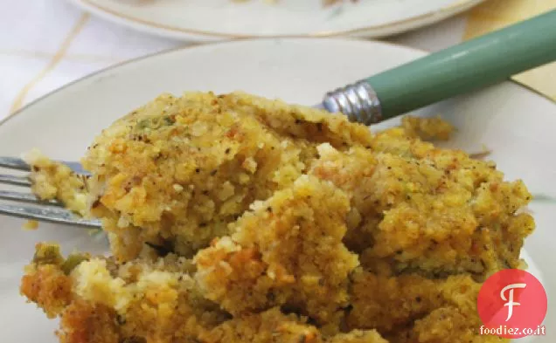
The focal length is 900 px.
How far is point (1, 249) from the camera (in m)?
0.265
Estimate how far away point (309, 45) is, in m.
0.311
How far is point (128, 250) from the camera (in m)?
0.216
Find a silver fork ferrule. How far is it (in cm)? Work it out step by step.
Position in the image: (355, 103)
Edges: (324, 96), (380, 109)
Size in pixels = sqrt((380 - 324)^2 + (109 - 96)^2) = 57 px
Physical size ≈ 1.8 cm
Distance from the camera = focal length * physical size / size in pixels = 900 * 1.8 / 57 = 28.4 cm
